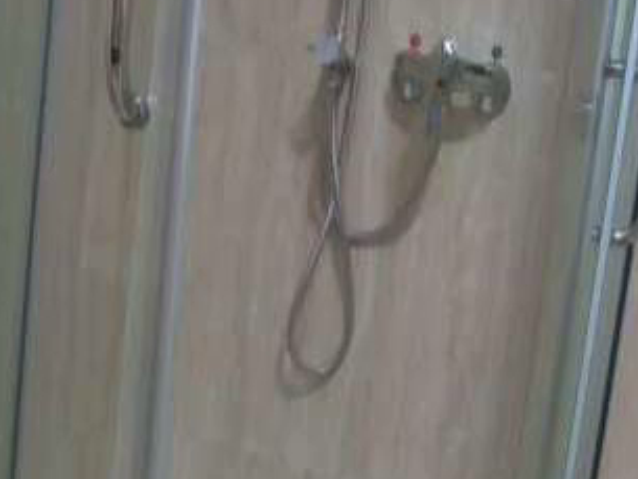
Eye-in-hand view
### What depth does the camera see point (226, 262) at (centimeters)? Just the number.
127.0

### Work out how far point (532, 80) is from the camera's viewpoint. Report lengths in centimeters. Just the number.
116.5

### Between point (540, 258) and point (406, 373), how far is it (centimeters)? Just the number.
27.5

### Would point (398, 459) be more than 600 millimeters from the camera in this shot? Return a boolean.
true

